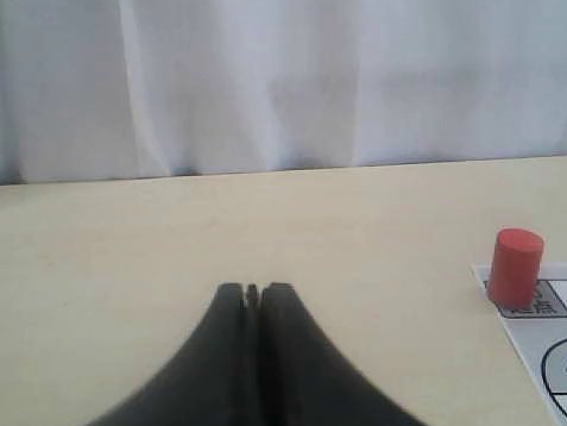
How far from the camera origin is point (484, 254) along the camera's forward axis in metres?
0.538

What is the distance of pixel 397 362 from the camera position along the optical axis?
1.356ft

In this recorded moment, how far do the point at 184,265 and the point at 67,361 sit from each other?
0.451ft

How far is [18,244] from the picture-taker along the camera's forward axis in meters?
0.577

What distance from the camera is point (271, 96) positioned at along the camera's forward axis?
2.201 feet

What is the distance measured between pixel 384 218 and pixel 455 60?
0.207m

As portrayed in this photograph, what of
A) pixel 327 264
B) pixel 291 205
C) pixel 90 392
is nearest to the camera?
pixel 90 392

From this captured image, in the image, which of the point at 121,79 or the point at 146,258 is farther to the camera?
the point at 121,79

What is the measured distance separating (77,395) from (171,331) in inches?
3.21

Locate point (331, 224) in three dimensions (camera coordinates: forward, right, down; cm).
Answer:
(59.1, 4.8, 1.1)

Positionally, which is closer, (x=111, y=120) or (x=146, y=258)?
(x=146, y=258)

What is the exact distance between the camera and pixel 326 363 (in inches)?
3.43

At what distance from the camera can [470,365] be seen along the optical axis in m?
0.408

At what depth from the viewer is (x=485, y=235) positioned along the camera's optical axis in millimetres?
567

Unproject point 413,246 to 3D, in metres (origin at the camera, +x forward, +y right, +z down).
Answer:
(0.550, 0.120, 0.031)

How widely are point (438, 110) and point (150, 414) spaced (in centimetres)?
66.9

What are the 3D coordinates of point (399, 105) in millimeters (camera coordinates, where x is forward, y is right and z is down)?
(685, 136, -126)

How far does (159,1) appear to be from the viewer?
0.606 m

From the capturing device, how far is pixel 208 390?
76mm

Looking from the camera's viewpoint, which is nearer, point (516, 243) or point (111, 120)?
point (516, 243)

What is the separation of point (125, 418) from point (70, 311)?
0.446 metres

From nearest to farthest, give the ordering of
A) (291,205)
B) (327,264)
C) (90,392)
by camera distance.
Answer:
(90,392), (327,264), (291,205)

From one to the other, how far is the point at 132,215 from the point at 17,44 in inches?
8.70
